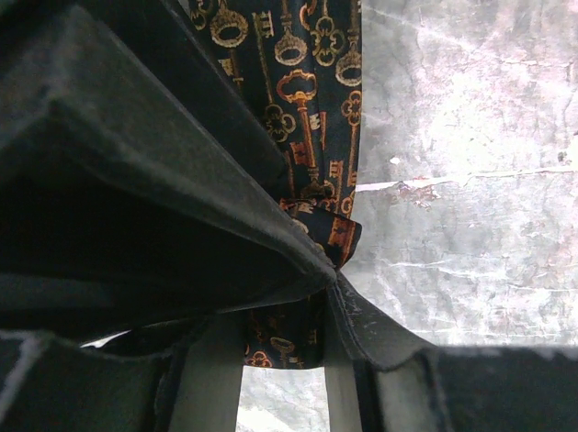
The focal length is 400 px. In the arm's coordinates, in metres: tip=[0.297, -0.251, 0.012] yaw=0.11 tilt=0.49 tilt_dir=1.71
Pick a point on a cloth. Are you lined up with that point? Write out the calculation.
Cloth: at (283, 43)
Going straight down, the gripper lands at: (286, 268)
Gap right in the image ≈ 0.000 m
Gap up in the image ≈ 0.078 m
Image right, in the arm's axes = (cos(yaw), sin(yaw)) = (cos(0.11), sin(0.11)) = (0.994, 0.110)
Image up, in the arm's axes = (-sin(yaw), cos(yaw)) = (-0.110, 0.994)
Move = gap right × image right + gap up × image up = 0.000 × (0.994, 0.110) + 0.078 × (-0.110, 0.994) = (-0.009, 0.078) m
Target = tip + move = (0.297, -0.251) + (-0.009, 0.078) = (0.288, -0.173) m
Distance to move = √((-0.009)² + 0.078²) = 0.079 m
Lined up (within 0.02 m)? 0.079 ≥ 0.02, so no
